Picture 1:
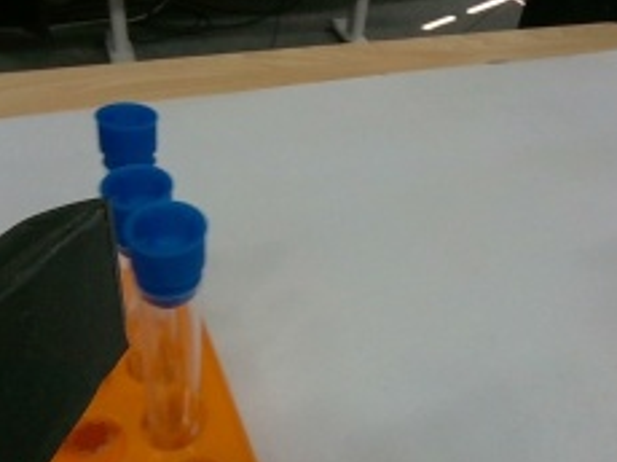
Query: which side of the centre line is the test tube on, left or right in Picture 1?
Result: left
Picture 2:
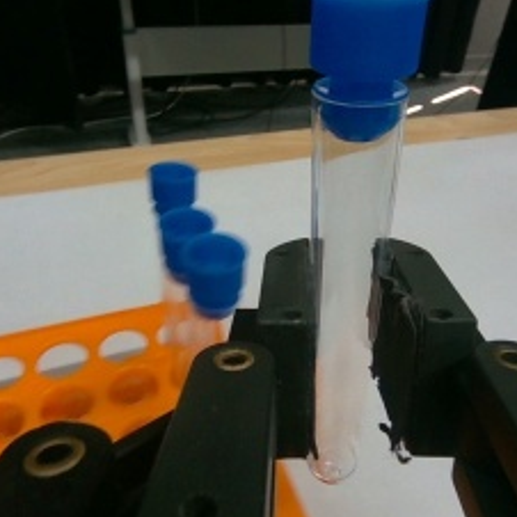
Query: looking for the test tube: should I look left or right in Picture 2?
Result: right
